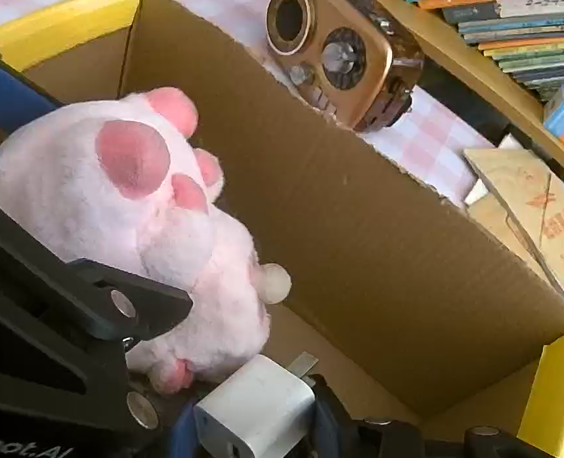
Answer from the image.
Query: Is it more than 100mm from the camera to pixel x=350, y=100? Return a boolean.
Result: true
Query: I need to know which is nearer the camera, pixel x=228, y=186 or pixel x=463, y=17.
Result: pixel x=228, y=186
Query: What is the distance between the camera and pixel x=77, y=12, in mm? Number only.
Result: 169
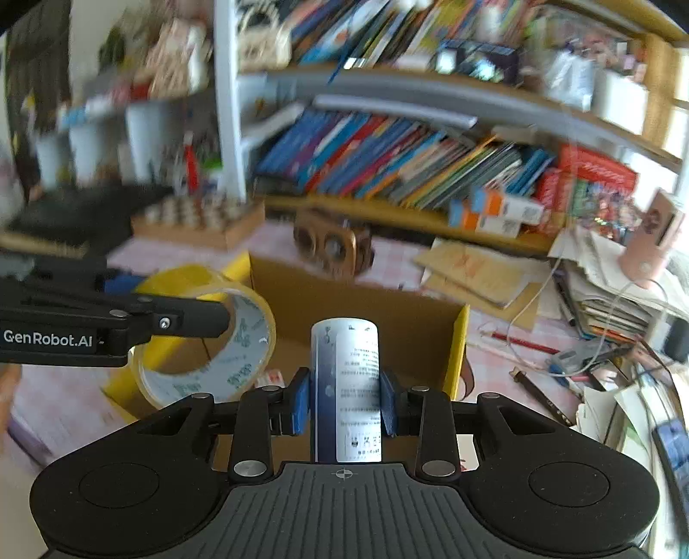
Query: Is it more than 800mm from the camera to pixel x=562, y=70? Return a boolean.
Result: false
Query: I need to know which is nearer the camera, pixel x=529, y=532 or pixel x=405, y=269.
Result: pixel x=529, y=532
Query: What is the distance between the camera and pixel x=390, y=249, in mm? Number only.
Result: 582
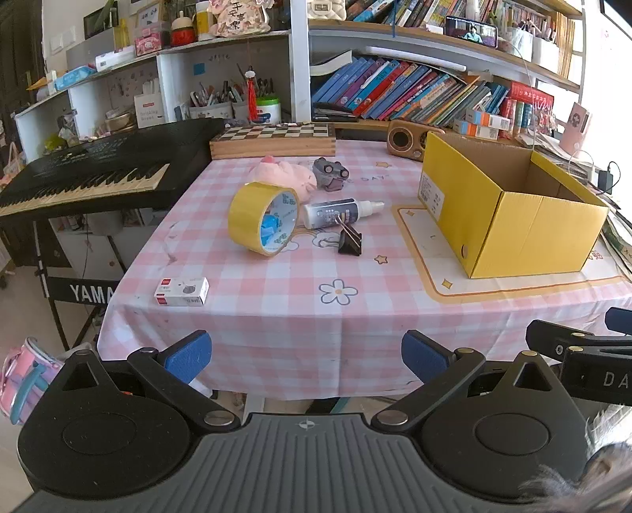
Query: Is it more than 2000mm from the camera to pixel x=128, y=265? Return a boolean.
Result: false
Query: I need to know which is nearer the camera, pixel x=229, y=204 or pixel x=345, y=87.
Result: pixel x=229, y=204
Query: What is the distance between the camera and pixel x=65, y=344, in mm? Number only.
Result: 965
